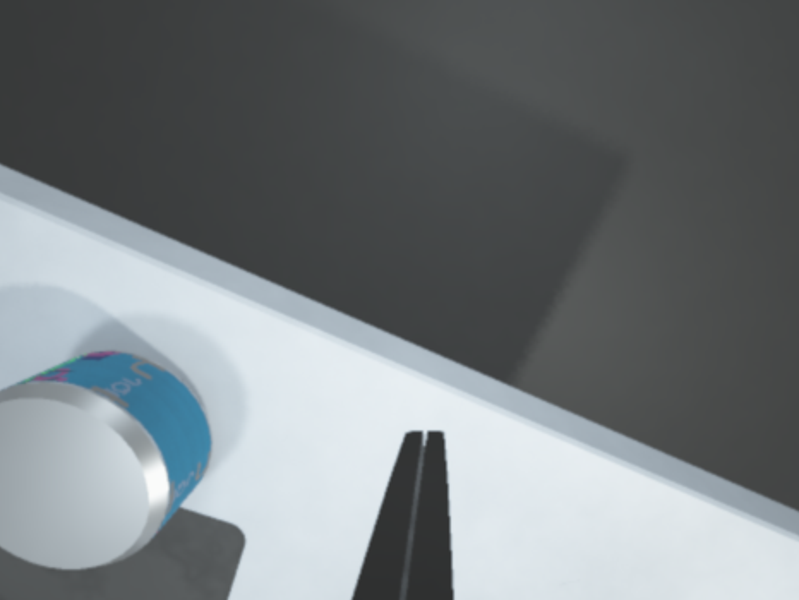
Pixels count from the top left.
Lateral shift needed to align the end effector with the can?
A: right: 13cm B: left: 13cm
B

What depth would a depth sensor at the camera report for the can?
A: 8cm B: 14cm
B

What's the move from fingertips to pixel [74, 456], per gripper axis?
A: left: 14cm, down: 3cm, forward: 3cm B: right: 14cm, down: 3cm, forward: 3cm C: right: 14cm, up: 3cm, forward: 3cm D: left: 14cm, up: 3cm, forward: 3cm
A

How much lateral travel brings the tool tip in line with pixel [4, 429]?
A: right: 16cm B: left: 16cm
B

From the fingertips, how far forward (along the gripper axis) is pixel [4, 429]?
3cm

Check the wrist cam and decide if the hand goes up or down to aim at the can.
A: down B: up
A

